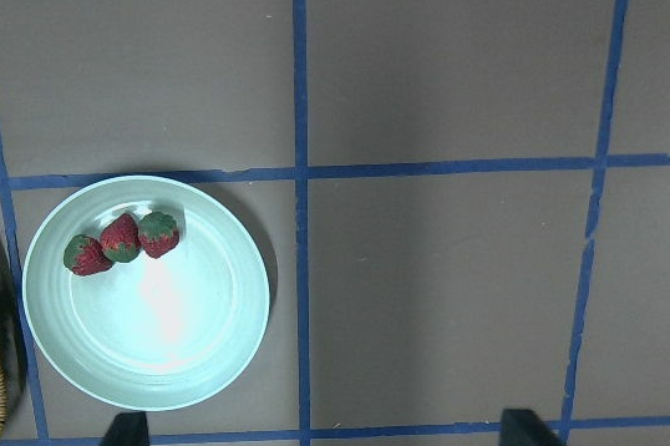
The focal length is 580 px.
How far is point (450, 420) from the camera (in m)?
0.53
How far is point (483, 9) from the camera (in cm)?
42.9
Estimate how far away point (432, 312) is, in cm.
50.0
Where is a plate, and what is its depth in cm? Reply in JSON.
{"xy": [161, 345], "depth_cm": 49.9}
